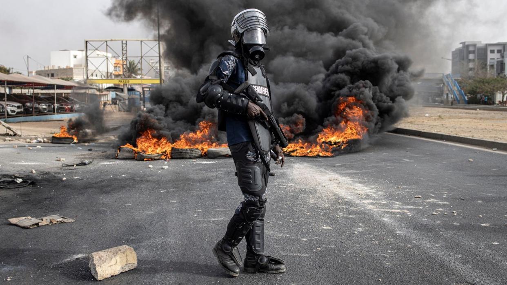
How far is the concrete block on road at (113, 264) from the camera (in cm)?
302.5
